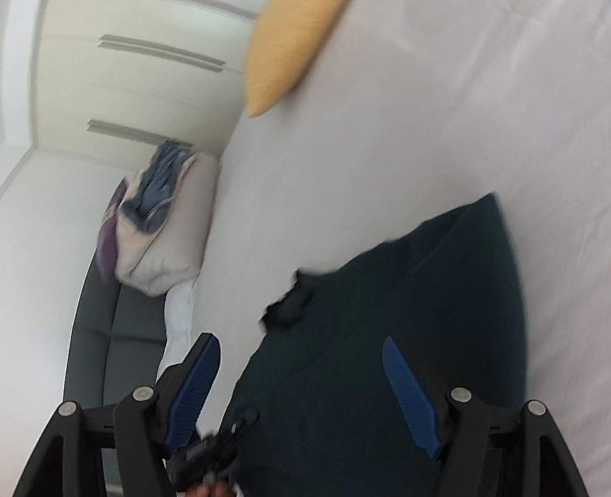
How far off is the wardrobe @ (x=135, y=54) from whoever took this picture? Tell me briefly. Along the camera's viewing axis, the wardrobe @ (x=135, y=54) is 144.2 centimeters out.
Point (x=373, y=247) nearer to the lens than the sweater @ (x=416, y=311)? No
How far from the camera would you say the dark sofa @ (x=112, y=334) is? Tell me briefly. From the lens, the dark sofa @ (x=112, y=334) is about 125.0 centimeters away.
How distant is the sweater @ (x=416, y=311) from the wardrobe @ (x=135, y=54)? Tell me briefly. The 3D distance between the wardrobe @ (x=135, y=54) and the sweater @ (x=416, y=311) comes to 230.6 centimeters.
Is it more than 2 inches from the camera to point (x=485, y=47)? Yes
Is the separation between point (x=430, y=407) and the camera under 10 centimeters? Yes
